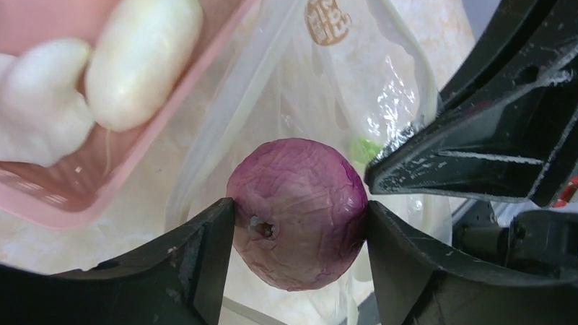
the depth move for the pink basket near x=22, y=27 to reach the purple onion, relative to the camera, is closer
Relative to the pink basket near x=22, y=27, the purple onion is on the right in the image.
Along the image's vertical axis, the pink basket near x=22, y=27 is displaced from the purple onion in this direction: up.
